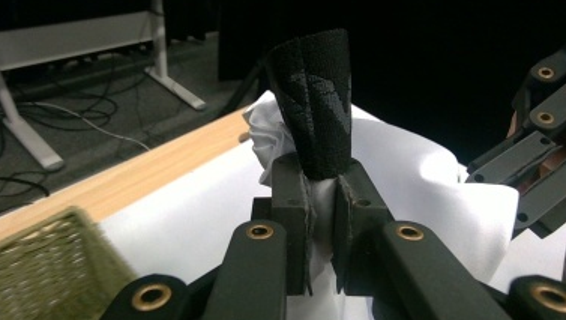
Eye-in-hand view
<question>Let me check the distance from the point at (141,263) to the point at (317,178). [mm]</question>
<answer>approximately 354 millimetres</answer>
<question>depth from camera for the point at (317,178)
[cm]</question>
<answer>approximately 9.4 centimetres</answer>
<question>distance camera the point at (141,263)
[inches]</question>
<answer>approximately 14.9 inches</answer>
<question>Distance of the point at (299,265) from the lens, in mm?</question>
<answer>approximately 80 millimetres</answer>
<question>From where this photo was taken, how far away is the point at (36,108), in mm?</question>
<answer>approximately 1573 millimetres</answer>
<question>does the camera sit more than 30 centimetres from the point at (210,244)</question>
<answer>yes</answer>
